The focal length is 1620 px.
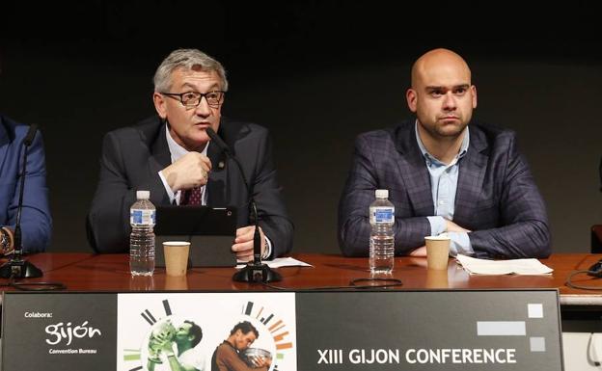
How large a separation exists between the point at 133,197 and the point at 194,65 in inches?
23.3

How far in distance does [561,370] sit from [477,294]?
0.96ft

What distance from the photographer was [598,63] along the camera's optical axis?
955cm

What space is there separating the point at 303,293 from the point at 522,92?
573 centimetres

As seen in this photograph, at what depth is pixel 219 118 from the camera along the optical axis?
6.32 metres

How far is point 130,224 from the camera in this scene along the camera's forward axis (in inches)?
217

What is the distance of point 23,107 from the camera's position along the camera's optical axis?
979cm

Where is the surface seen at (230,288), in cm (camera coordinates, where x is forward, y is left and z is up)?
(437, 19, -28)

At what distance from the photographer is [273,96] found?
9.84 meters

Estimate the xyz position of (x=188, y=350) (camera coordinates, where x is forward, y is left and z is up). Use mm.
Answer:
(4110, 285, -418)

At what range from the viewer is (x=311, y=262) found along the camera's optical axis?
5.63 meters

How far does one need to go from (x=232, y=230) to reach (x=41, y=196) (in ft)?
4.41

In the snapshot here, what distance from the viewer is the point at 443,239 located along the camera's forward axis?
5.08m

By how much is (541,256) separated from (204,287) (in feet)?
6.02

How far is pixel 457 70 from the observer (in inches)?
252

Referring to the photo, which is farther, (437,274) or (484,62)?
(484,62)

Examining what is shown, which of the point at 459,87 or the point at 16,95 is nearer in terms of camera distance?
the point at 459,87

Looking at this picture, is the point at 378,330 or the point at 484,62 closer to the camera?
the point at 378,330

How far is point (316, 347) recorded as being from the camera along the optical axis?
4.11 m

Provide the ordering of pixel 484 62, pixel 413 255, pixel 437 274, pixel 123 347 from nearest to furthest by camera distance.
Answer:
pixel 123 347 < pixel 437 274 < pixel 413 255 < pixel 484 62

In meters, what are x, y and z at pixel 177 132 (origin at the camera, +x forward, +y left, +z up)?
(6.28, 0.48, 0.21)

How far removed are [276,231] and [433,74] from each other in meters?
0.97

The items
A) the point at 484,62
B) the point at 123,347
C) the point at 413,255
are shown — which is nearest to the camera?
the point at 123,347
